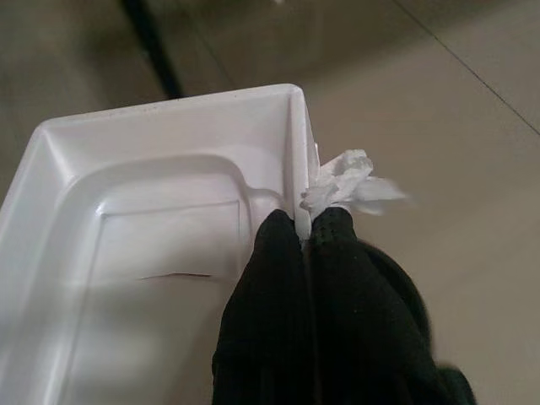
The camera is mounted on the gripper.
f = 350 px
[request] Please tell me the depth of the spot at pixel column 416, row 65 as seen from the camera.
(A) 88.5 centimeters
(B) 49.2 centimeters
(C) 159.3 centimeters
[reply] (A) 88.5 centimeters
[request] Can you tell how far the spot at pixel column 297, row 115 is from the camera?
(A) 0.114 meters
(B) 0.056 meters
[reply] (A) 0.114 meters
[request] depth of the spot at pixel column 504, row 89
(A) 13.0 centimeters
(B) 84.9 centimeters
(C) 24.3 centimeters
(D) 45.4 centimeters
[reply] (B) 84.9 centimeters
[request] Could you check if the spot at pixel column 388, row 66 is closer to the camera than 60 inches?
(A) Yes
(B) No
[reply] (A) Yes
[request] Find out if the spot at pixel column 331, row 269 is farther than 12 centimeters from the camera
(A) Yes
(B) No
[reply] (B) No
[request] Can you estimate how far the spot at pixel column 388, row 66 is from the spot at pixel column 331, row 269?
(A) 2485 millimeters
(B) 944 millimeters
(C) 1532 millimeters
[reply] (B) 944 millimeters
